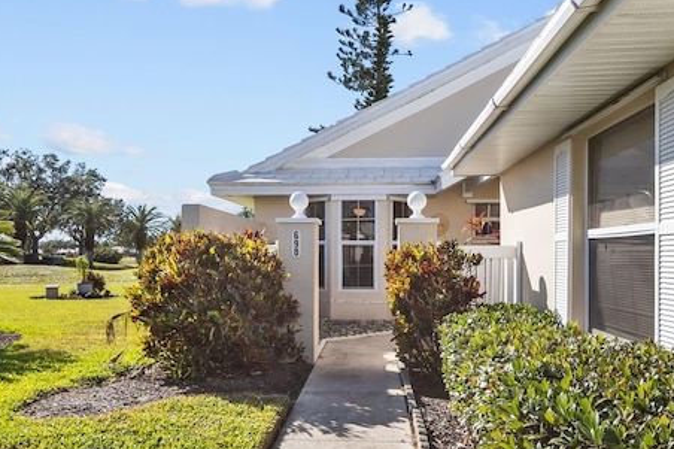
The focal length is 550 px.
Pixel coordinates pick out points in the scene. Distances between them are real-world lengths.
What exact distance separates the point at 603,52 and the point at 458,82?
9537 mm

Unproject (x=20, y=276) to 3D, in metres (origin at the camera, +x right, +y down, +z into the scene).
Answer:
(-15.48, 2.58, 26.88)

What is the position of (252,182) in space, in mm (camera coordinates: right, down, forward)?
(-1833, -896, 12040)

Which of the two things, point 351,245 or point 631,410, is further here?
point 351,245

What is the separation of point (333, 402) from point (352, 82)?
23041 mm

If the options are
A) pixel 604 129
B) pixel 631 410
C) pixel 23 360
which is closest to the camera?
pixel 631 410

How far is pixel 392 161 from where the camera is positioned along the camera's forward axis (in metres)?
13.2

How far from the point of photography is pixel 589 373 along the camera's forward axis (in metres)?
2.91

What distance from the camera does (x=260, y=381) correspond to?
22.3 ft

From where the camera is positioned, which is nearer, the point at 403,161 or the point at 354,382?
the point at 354,382

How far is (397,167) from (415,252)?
5.88 metres

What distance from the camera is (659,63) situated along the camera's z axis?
413 centimetres

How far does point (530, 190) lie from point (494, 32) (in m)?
11.9

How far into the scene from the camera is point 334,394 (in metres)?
6.27

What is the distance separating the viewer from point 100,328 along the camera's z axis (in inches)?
464

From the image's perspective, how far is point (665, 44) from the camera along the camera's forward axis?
12.4 feet

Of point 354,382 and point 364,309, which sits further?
point 364,309

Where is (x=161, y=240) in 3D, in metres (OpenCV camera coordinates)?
(-2.37, 0.23, 7.43)

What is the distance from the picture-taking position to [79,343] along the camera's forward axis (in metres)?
9.86

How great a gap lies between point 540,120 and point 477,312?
212 cm

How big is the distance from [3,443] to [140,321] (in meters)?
2.50

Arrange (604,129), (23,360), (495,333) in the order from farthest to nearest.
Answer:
1. (23,360)
2. (604,129)
3. (495,333)

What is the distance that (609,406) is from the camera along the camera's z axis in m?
2.40
